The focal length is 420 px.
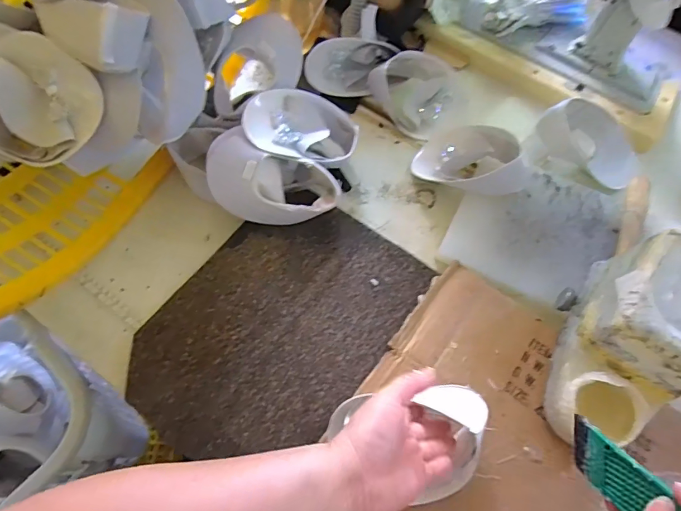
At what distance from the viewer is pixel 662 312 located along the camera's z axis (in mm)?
368

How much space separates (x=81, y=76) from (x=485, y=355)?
0.533 m

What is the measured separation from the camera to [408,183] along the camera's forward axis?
2.032 feet

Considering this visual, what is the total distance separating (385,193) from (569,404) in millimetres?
348

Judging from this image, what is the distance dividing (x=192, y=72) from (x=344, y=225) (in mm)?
257

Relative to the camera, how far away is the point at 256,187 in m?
0.523

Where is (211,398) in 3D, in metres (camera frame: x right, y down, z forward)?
(-0.144, 0.160, 0.467)

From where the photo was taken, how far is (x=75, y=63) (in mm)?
432

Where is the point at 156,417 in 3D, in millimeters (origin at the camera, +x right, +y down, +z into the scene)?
(-201, 176, 456)

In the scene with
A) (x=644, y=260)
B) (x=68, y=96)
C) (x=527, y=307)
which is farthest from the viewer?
(x=527, y=307)

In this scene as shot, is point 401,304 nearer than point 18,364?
Yes

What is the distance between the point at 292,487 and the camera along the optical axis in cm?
27.7

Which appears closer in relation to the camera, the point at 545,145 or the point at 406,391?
the point at 406,391

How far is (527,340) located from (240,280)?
35.5 cm

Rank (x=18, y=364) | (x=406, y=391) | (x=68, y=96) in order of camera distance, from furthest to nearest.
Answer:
(x=18, y=364), (x=68, y=96), (x=406, y=391)

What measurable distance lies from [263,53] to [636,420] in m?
0.637

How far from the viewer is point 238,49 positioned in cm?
59.6

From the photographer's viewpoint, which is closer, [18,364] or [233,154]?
[233,154]

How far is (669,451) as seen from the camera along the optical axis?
1.466 feet

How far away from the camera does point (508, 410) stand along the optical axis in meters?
0.451

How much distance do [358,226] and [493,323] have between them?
21.2 centimetres

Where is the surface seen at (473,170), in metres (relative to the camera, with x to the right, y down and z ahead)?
(0.194, -0.123, 0.611)

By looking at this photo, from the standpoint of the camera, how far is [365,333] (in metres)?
0.503
